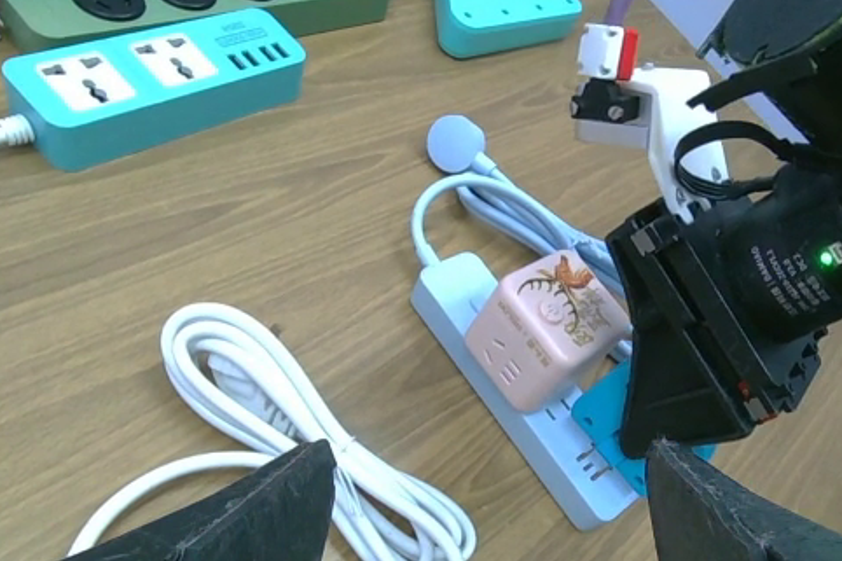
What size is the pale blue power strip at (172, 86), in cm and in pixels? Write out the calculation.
Real span ≈ 15.5 cm
Edge pixels: (27, 117), (304, 59)
Span in pixels = √((304 − 27)² + (117 − 59)²) = 283 px
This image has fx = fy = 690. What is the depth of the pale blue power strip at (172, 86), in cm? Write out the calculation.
Distance from the camera = focal length × real span / span in pixels = 690 × 15.5 / 283 = 37.8 cm
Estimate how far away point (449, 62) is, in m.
0.529
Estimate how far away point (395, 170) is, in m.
0.451
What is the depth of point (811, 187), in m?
0.236
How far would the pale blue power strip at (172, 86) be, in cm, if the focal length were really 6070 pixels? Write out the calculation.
Distance from the camera = focal length × real span / span in pixels = 6070 × 15.5 / 283 = 332.5 cm
